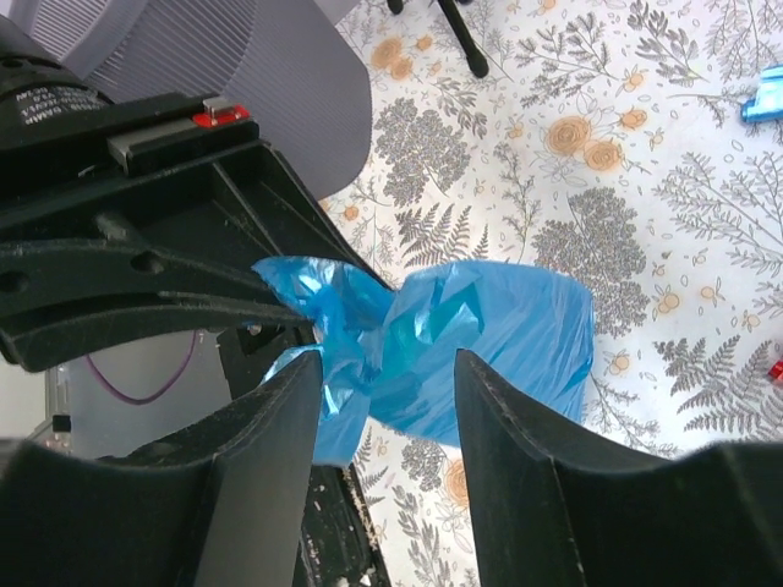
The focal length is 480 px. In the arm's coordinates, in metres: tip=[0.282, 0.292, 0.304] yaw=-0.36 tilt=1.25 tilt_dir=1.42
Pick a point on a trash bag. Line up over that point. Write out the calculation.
Trash bag: at (387, 347)
Going straight down, the gripper lands at: (405, 366)
Error right in the picture: about -0.003 m
Error up in the picture: about 0.005 m
Picture right, in the arm's axes = (cos(yaw), sin(yaw)) = (cos(-0.36), sin(-0.36)) = (0.936, -0.352)
Picture up, in the arm's axes = (-sin(yaw), cos(yaw)) = (0.352, 0.936)
Move = error right * picture right + error up * picture up = -0.003 * (0.936, -0.352) + 0.005 * (0.352, 0.936) = (-0.001, 0.006) m
Target = tip + move = (0.282, 0.292) + (-0.001, 0.006) = (0.281, 0.298) m
Distance to move = sqrt((-0.001)^2 + 0.006^2) = 0.006 m
Lined up to begin with (within 0.02 m)? 0.006 < 0.02, so yes
